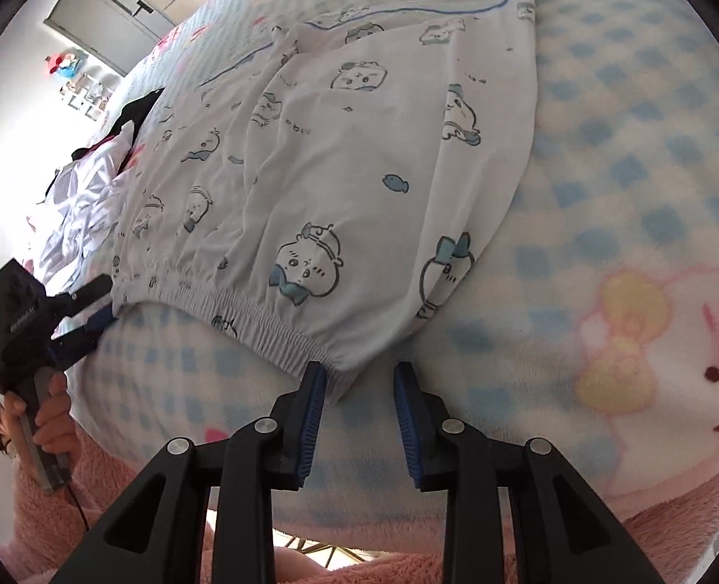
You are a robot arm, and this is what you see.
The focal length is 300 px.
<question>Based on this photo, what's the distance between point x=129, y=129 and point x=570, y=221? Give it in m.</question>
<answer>0.722 m.</answer>
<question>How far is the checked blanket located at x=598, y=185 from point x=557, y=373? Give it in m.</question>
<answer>0.084 m.</answer>
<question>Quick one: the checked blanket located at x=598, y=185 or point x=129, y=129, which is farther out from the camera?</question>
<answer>Point x=129, y=129.</answer>
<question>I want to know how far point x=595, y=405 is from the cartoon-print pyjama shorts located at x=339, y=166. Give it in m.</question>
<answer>0.167 m.</answer>
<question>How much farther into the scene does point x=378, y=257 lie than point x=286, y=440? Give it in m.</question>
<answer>0.060 m.</answer>
